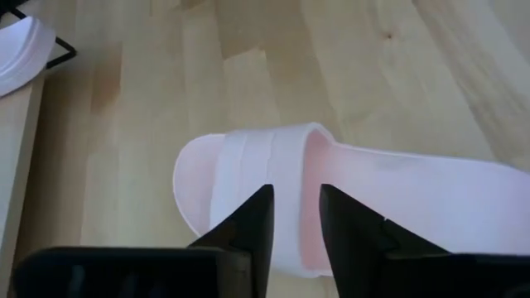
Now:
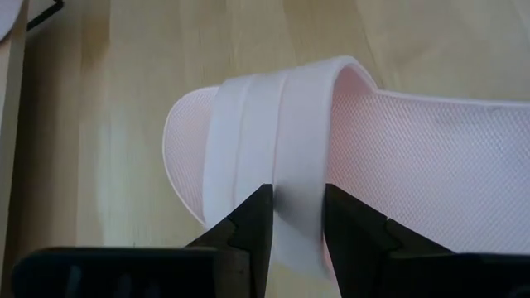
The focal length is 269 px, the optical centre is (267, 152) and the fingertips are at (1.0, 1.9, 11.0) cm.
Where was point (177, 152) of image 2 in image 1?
[187, 182]
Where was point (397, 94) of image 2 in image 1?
[350, 147]
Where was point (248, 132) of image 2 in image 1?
[247, 169]
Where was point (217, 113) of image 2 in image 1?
[224, 155]
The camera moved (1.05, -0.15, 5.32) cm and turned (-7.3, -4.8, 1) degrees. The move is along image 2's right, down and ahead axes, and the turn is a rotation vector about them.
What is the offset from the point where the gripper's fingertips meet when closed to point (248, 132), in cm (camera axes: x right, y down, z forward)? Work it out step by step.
In image 1: (247, 169)
Lens distortion: small
Without the rotation = (247, 169) rotated by (7.3, 4.8, -1) degrees = (270, 135)
Parallax in x = 270 − 248 = 22 px
Pixels from centre = 270 − 267 = 3 px
Depth = (focal length × move right − pixels from centre × move ahead) ÷ parallax = (269 × 1.05 − 3 × 5.32) ÷ 22 = (282.45 − 15.96) ÷ 22 = 266.49 ÷ 22 = 12.1 cm
Right of the camera = (x − centre x) × depth ÷ focal length = (248 − 267) × 12.1 ÷ 269 = -0.9 cm
Down from the camera = (y − centre y) × depth ÷ focal length = (132 − 152) × 12.1 ÷ 269 = -0.9 cm
From the fingertips = (right, down, depth) − fingertips = (-0.9, -0.9, 12.1) − (1.0, 1.9, 11.0) = (-1.9, -2.8, 1.1) cm
Between the fingers? no
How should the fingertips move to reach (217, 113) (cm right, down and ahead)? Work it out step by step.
In image 1: (224, 155)
Lens distortion: small
Without the rotation = (224, 155) rotated by (7.3, 4.8, -1) degrees = (246, 121)
Parallax in x = 246 − 217 = 29 px
Pixels from centre = 246 − 267 = -21 px
Depth = (focal length × move right − pixels from centre × move ahead) ÷ parallax = (269 × 1.05 − (-21) × 5.32) ÷ 29 = (282.45 − (-111.72)) ÷ 29 = 394.17 ÷ 29 = 13.6 cm
Right of the camera = (x − centre x) × depth ÷ focal length = (217 − 267) × 13.6 ÷ 269 = -2.5 cm
Down from the camera = (y − centre y) × depth ÷ focal length = (113 − 152) × 13.6 ÷ 269 = -2.0 cm
From the fingertips = (right, down, depth) − fingertips = (-2.5, -2.0, 13.6) − (1.0, 1.9, 11.0) = (-3.5, -3.9, 2.6) cm
Between the fingers? no
